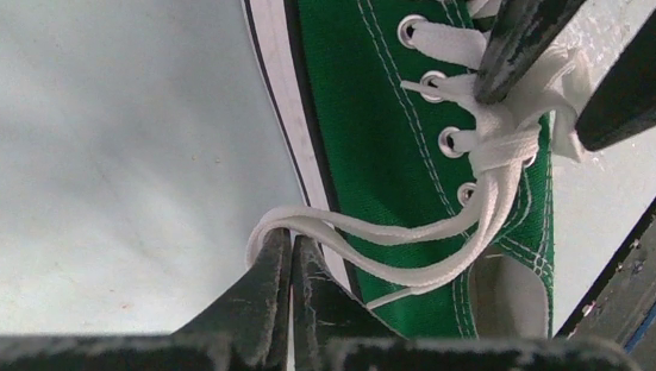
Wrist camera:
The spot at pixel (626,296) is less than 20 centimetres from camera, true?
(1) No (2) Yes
(1)
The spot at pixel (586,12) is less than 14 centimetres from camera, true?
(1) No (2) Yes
(1)
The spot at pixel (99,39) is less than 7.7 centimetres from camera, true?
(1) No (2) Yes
(1)
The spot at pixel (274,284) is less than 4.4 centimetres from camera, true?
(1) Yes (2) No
(2)
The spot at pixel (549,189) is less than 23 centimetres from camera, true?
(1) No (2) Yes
(2)
